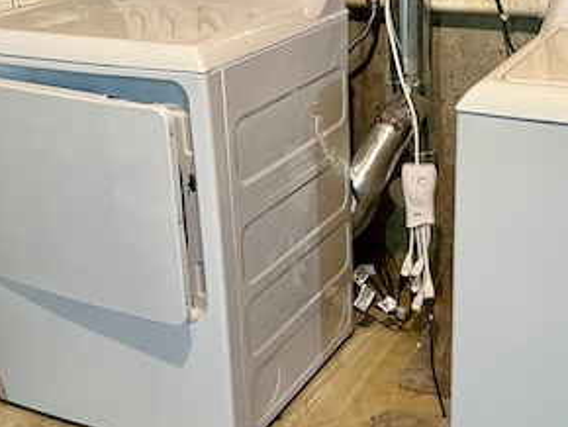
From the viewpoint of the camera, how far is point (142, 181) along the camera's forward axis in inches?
63.8

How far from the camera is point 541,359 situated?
137cm

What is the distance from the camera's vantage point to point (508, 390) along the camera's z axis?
1423 mm

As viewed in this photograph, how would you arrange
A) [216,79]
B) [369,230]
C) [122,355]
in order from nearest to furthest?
[216,79]
[122,355]
[369,230]

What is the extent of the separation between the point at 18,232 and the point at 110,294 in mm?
242

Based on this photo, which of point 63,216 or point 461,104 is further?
point 63,216

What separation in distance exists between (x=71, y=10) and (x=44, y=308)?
628 mm

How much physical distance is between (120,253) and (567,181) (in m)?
0.85

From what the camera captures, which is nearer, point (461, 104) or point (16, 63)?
point (461, 104)

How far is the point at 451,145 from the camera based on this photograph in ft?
7.46

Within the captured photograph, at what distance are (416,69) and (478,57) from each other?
0.20 metres

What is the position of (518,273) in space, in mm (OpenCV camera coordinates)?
(353, 90, 1329)

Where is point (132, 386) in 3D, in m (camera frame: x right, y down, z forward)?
(-0.31, 0.36, 1.92)

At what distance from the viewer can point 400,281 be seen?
2.43 metres

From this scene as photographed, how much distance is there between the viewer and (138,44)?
63.4 inches

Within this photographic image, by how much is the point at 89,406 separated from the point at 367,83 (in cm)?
103

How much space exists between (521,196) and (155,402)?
0.96 metres

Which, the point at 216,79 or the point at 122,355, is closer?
the point at 216,79

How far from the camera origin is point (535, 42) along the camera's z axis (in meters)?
1.57

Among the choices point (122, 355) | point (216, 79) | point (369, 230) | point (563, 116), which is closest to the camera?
point (563, 116)

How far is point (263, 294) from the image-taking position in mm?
1862

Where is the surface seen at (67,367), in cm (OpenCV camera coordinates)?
(-46, 33, 199)

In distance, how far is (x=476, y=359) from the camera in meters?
1.43
